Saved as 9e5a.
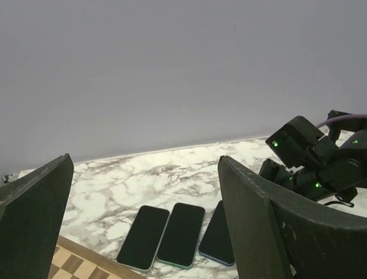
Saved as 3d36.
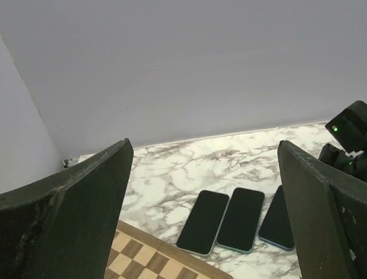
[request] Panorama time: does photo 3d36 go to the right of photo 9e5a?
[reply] no
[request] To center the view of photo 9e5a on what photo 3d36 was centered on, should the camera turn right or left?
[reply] left
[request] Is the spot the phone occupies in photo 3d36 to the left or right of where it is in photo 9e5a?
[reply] right
